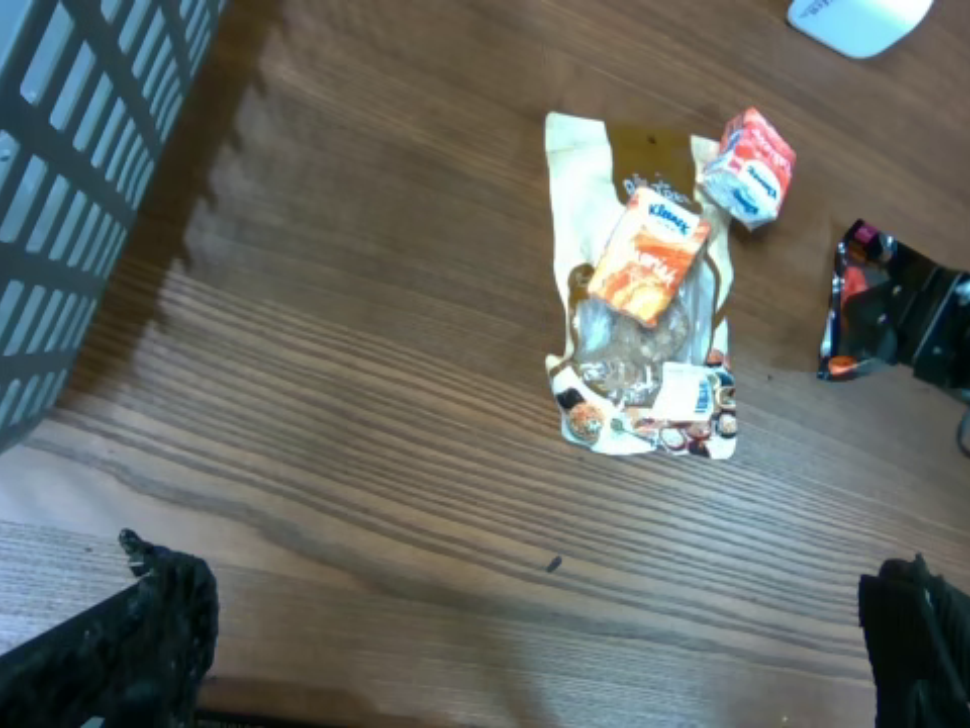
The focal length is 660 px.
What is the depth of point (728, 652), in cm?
49.1
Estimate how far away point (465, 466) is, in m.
0.423
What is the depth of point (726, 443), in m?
0.463
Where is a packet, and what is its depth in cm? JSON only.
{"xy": [643, 381], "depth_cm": 43.4}
